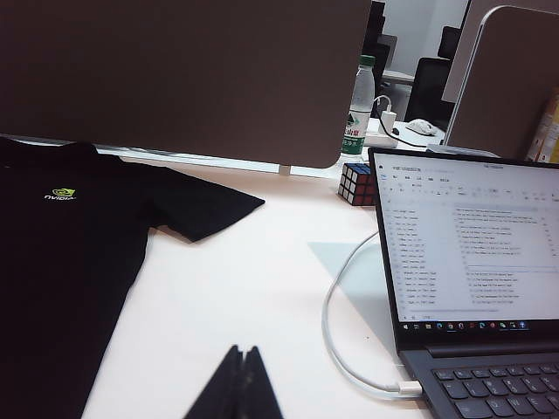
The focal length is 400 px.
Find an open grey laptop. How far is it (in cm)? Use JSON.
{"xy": [468, 271], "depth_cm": 39.9}
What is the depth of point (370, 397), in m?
0.32
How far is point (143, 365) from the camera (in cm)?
31.8
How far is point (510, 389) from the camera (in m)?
0.32
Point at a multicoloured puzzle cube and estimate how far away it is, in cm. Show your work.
Position in the image: (356, 184)
Opposite edges: (356, 162), (356, 205)
Span in pixels = 205 - 162 = 43 px
Real span ≈ 7.5 cm
Depth = focal length × real span / span in pixels = 400 × 7.5 / 43 = 69.8 cm
